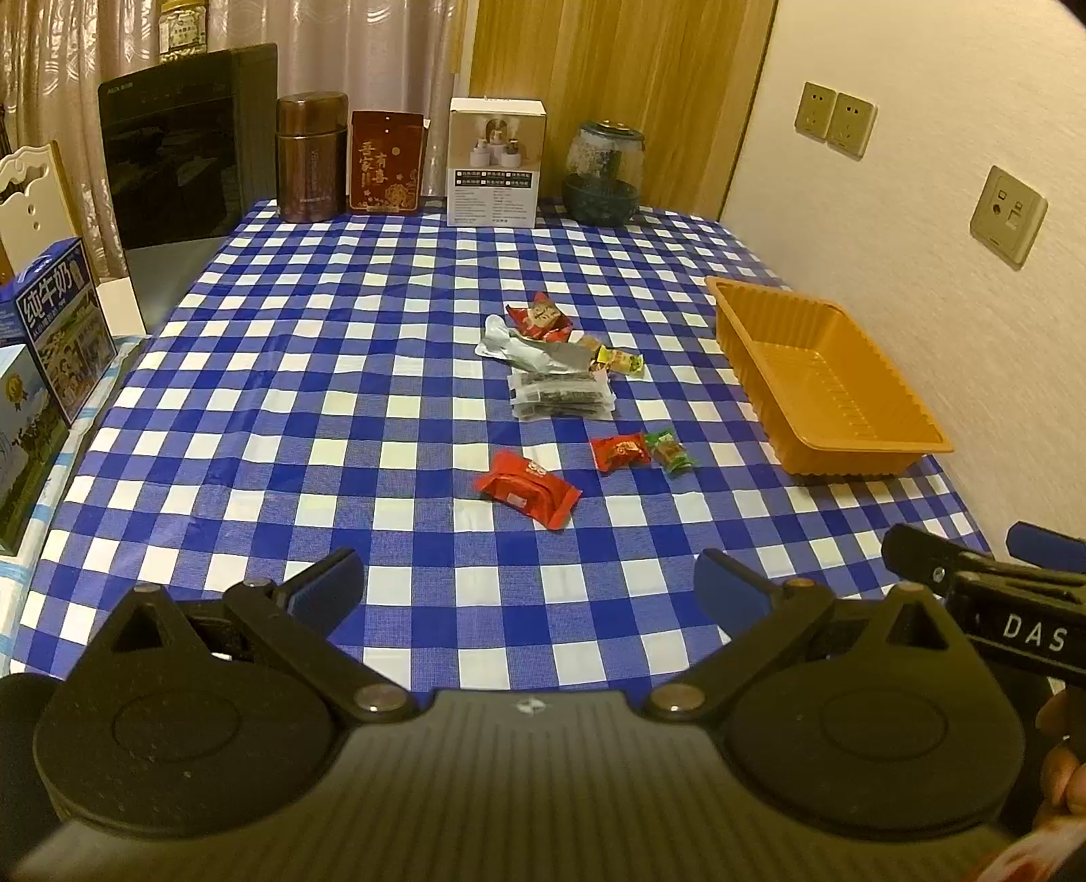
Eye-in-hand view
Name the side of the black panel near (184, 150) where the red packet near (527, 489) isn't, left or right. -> left
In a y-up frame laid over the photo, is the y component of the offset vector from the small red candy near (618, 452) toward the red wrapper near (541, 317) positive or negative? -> positive
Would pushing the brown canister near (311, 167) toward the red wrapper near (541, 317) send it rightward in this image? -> yes
